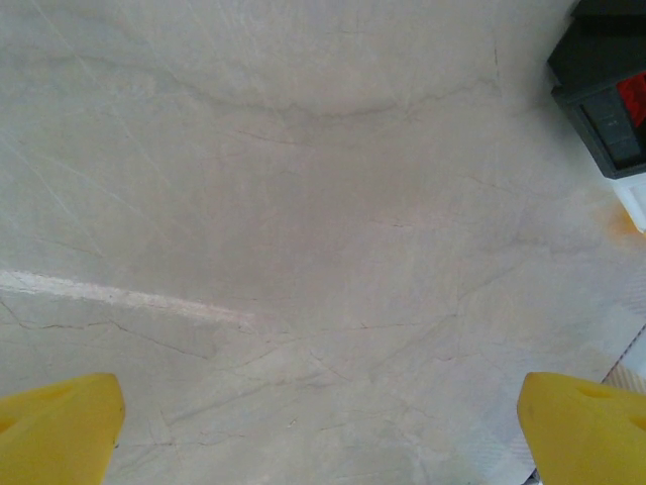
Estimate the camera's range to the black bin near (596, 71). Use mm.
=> The camera is 225 mm from the black bin near (596, 71).
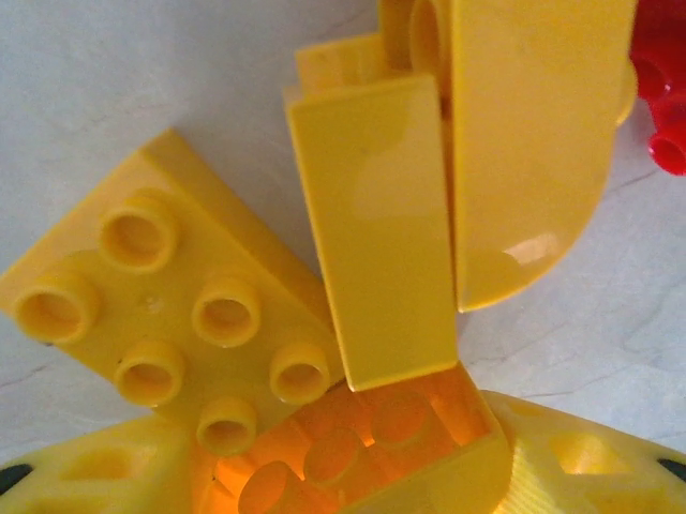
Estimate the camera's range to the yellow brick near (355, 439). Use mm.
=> The camera is 67 mm from the yellow brick near (355, 439).
